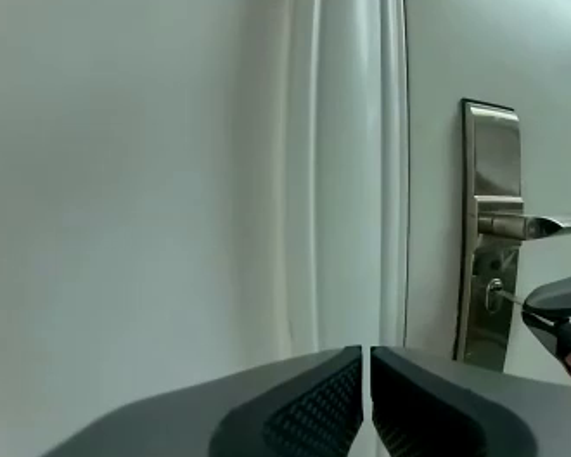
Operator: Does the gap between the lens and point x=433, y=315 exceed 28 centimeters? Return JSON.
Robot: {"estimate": false}
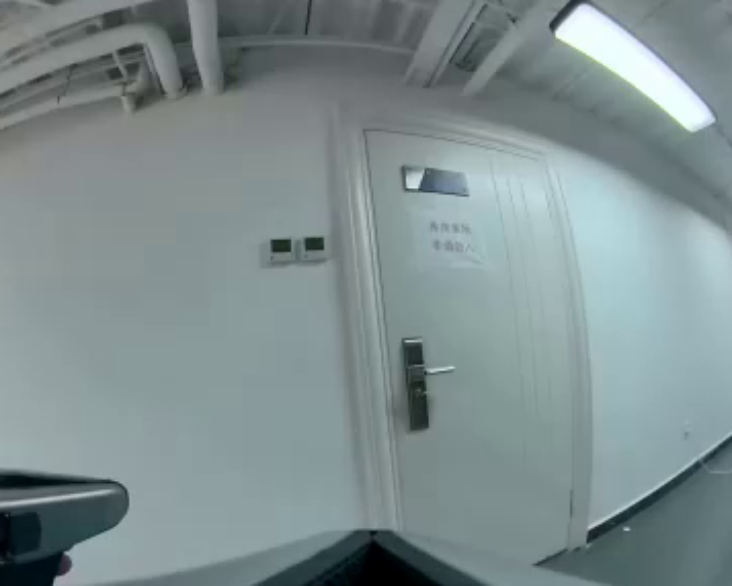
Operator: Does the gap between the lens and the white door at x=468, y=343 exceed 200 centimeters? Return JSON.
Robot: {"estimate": false}
